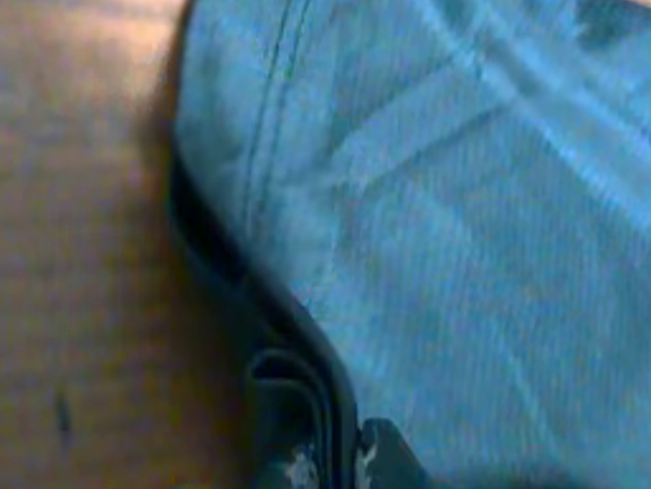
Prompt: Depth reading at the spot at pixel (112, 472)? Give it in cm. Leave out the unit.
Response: 11.2

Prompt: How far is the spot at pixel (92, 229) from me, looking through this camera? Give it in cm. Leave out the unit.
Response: 11.6

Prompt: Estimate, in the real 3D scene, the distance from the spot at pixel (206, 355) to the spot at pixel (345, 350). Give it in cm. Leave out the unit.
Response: 2.4

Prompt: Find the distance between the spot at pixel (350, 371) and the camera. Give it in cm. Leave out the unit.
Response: 13.3

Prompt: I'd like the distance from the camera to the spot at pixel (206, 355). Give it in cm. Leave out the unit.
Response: 12.2

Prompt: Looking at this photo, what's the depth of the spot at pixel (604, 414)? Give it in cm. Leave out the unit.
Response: 16.1

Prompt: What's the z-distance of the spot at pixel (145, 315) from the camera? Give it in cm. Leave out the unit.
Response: 11.8

